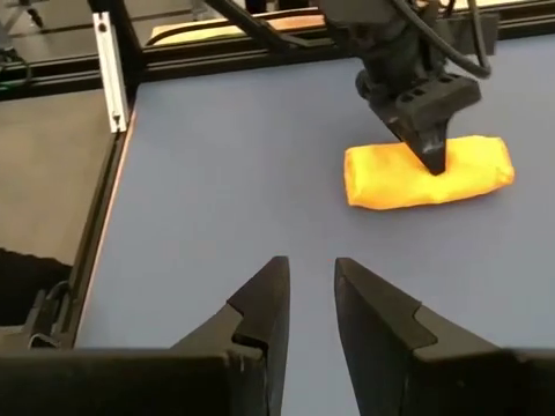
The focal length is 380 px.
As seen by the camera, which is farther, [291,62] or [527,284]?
[291,62]

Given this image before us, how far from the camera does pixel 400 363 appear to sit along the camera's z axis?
0.205 feet

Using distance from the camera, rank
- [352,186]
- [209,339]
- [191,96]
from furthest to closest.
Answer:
[191,96]
[352,186]
[209,339]

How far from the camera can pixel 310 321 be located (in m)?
0.317

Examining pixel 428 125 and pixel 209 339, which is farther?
pixel 428 125

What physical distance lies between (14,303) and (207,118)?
1.048ft

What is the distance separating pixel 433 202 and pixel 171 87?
0.426 metres

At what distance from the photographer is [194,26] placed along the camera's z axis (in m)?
0.627

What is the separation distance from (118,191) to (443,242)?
361mm

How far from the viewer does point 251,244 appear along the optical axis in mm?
378

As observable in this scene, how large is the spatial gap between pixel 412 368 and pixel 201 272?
316 mm

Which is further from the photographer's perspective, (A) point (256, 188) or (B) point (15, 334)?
(A) point (256, 188)

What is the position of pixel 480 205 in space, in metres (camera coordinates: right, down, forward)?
(0.209, -0.003, 0.390)

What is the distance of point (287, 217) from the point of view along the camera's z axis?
15.63 inches

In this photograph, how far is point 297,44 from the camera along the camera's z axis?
0.574m

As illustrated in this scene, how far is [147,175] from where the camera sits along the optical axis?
456mm

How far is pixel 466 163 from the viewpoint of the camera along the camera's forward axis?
37.5cm

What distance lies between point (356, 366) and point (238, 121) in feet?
1.520

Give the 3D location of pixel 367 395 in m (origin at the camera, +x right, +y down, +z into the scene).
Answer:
(0.019, 0.040, 0.079)

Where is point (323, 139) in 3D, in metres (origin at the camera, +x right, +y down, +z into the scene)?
(0.057, -0.087, 0.478)

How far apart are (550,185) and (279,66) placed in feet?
1.332

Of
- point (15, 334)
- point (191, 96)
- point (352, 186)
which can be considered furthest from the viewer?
point (191, 96)

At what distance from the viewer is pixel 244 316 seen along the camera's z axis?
69 mm
